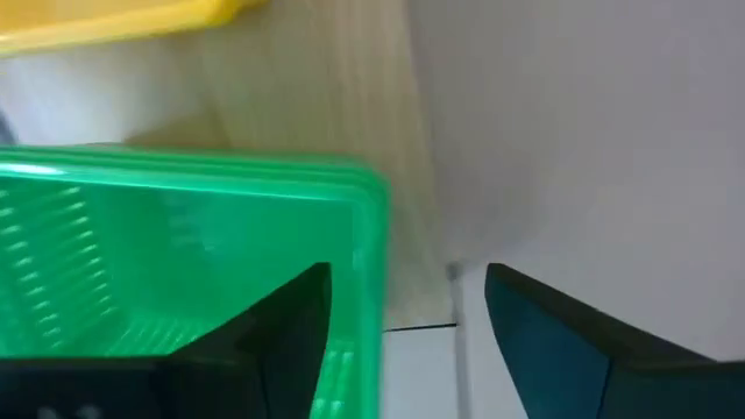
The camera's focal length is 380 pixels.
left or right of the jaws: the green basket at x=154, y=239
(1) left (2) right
(1) left
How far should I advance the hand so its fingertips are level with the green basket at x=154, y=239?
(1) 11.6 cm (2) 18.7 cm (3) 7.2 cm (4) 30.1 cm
(1) 11.6 cm
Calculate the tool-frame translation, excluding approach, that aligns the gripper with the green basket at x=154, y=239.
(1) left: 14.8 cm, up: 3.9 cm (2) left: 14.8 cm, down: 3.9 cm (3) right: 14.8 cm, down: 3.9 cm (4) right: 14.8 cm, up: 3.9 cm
(2) left: 14.8 cm, down: 3.9 cm
